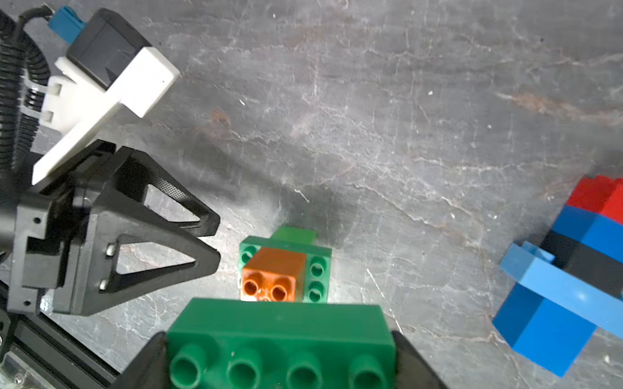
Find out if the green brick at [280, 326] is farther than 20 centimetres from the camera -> no
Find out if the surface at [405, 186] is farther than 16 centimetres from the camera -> yes
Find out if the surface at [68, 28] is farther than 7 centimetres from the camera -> yes
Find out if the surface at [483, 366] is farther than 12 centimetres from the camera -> yes
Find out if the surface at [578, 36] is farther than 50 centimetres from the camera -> no
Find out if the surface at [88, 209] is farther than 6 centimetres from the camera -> yes
